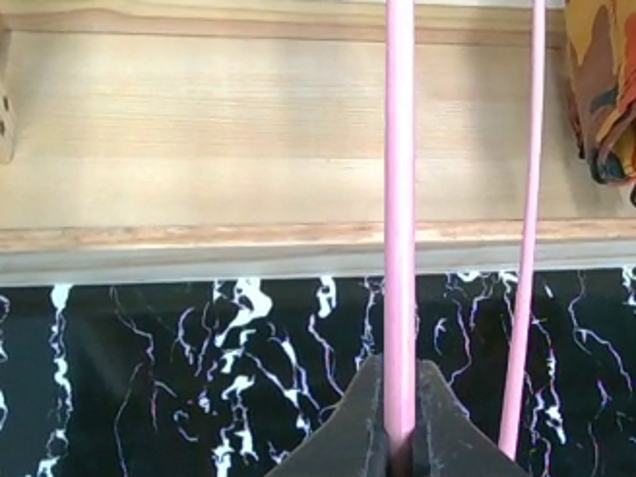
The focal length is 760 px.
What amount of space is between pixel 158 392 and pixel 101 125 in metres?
0.215

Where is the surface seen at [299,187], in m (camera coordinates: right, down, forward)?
(-0.012, -0.038, 0.581)

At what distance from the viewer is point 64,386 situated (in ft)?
1.649

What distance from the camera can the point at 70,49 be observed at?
0.630m

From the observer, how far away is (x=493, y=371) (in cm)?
52.1

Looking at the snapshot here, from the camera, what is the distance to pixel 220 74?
628 mm

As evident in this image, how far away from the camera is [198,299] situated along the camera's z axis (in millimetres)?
537

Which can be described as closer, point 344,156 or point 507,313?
point 507,313

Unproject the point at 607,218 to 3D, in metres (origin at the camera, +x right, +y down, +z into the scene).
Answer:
(0.211, -0.015, 0.532)

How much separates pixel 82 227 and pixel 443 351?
0.253 meters

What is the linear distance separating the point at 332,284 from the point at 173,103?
194 millimetres

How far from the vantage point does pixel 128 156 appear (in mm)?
586

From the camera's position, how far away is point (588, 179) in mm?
602

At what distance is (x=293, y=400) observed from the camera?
19.86 inches

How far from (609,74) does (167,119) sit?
0.329 m

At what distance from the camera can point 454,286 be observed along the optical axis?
1.815ft

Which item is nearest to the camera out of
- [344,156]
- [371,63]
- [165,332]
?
[165,332]

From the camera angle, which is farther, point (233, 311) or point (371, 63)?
point (371, 63)

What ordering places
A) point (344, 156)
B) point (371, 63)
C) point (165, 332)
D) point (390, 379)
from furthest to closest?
point (371, 63)
point (344, 156)
point (165, 332)
point (390, 379)

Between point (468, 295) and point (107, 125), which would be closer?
point (468, 295)

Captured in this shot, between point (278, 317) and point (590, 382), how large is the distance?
0.228 metres

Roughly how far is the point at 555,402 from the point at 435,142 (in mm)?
227

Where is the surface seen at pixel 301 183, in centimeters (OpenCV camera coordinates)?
(-1.1, -4.1, 58.3)
